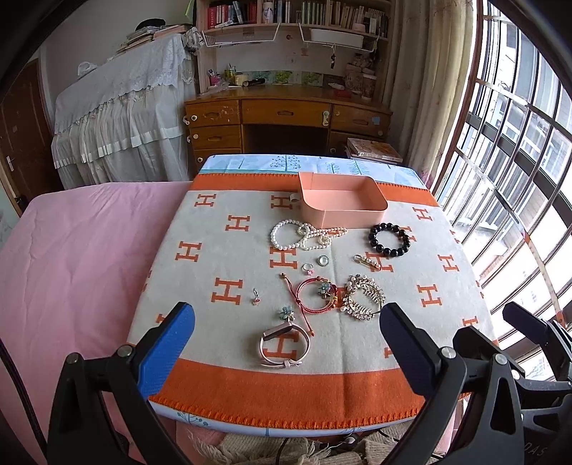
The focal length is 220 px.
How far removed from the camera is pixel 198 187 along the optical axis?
0.506m

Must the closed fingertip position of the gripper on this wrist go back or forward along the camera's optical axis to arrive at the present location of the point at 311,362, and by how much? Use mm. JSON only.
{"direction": "forward", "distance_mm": 129}

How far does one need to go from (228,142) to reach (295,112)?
1.452 feet

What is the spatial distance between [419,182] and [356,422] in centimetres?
64.6

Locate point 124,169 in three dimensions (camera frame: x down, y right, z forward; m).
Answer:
(-0.509, -1.120, 1.172)

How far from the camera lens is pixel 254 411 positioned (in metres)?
0.213

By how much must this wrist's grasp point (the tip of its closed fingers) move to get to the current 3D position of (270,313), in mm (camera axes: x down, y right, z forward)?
(68, -21, 176)

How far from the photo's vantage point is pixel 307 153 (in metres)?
1.513

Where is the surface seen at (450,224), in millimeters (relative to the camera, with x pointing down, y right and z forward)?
(-47, 426, 446)

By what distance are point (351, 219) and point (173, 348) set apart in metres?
0.377

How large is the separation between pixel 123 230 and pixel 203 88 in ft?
3.800

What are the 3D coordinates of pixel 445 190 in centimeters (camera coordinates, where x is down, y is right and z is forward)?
(-26.5, 81.7, 87.1)

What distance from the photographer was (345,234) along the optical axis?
41.3 centimetres

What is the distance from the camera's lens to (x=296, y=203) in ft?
1.540

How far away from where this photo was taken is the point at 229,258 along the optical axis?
0.369 m

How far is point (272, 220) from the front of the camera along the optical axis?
43.3 centimetres

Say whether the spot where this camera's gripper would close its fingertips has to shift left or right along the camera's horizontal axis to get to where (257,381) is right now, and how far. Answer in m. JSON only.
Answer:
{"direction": "left", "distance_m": 0.035}

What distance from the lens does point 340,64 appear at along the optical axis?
1148 mm

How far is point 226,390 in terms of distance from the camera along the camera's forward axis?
9.05 inches

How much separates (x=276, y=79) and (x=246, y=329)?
1.666m

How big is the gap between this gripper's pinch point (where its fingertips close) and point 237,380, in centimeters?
19.1

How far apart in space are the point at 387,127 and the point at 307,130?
1.839ft

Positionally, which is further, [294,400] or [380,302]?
[380,302]

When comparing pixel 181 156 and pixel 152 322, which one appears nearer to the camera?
pixel 152 322

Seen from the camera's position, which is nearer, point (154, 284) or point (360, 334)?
point (360, 334)

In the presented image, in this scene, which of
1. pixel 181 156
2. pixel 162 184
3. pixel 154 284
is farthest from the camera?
pixel 181 156

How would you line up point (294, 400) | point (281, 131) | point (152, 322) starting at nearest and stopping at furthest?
1. point (294, 400)
2. point (152, 322)
3. point (281, 131)
